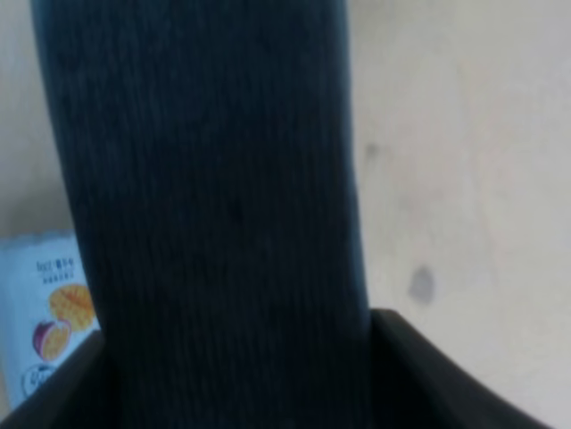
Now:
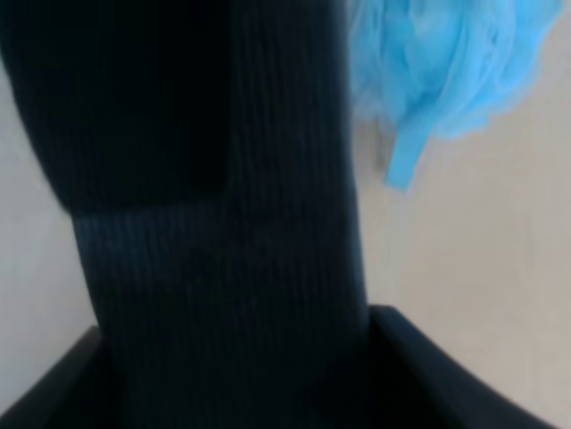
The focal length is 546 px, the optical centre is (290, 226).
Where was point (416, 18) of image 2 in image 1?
out of view
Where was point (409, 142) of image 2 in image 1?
out of view
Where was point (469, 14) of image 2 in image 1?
out of view
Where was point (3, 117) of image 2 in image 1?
out of view
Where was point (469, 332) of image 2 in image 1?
[369, 66]
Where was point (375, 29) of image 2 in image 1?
out of view
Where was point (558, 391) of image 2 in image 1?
[491, 119]
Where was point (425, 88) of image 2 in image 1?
out of view
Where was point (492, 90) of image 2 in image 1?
out of view
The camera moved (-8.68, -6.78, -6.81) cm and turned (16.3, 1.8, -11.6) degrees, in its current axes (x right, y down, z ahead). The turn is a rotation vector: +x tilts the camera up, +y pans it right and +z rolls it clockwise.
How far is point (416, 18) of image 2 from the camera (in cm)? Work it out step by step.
In image 1: out of view, so can't triangulate
Estimated depth ~ 29.5 cm
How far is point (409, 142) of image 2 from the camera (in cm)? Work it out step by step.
In image 1: out of view, so can't triangulate
Estimated depth ~ 34.4 cm
